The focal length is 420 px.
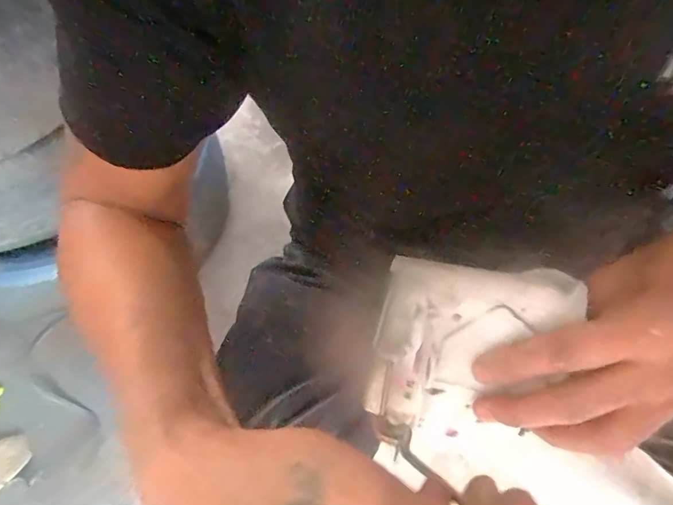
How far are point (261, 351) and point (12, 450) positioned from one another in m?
0.531

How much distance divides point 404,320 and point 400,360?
0.072ft

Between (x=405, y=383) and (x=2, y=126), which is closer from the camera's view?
(x=405, y=383)

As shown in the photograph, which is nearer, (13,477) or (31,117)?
(31,117)

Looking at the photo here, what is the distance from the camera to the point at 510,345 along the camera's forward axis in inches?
9.04

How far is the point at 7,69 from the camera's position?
0.441 m

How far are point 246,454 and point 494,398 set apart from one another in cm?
16.9

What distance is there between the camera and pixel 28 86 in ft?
1.534

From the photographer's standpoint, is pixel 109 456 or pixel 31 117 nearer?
pixel 31 117

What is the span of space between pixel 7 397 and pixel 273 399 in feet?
1.895

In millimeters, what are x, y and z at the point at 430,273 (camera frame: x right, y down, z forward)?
(52, 12, 234)

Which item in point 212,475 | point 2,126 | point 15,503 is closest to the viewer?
point 212,475

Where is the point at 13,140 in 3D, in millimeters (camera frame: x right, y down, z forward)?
(-386, -133, 487)

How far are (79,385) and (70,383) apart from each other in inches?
0.57

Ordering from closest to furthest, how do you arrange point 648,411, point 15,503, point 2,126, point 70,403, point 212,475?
point 212,475
point 648,411
point 2,126
point 15,503
point 70,403

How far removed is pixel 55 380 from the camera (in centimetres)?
67.9

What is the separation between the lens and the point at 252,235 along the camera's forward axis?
3.151 feet

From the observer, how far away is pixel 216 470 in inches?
5.06

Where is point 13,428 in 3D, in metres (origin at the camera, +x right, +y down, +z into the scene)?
(-0.520, 0.283, 0.632)

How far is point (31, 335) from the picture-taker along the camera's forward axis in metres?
0.651

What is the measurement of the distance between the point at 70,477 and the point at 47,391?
158 mm

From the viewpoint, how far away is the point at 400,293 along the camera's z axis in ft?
0.757

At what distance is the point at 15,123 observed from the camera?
477 millimetres
